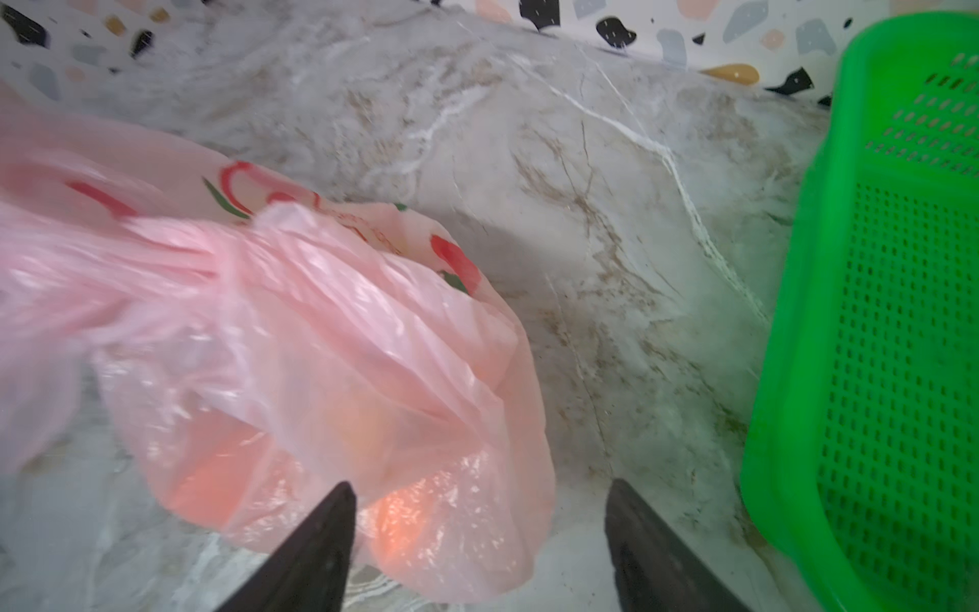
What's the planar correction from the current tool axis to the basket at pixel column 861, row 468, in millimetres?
Shift 235 mm right and 92 mm down.
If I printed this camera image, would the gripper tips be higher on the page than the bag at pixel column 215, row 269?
No.
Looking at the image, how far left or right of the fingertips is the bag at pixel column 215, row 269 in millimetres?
It comes to 98 mm left.
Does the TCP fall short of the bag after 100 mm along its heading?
No.
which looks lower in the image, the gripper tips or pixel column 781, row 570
In the image, pixel column 781, row 570 appears lower than the gripper tips.
